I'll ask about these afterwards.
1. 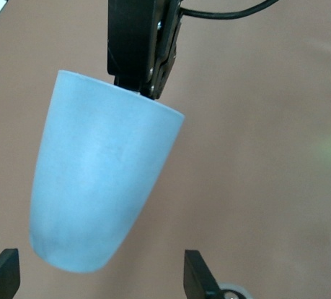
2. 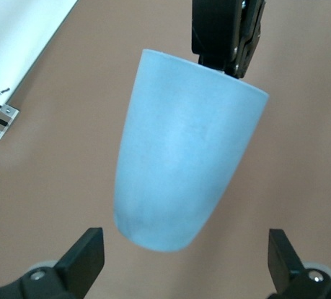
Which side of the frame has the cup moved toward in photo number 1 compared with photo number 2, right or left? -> left
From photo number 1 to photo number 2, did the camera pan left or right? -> left
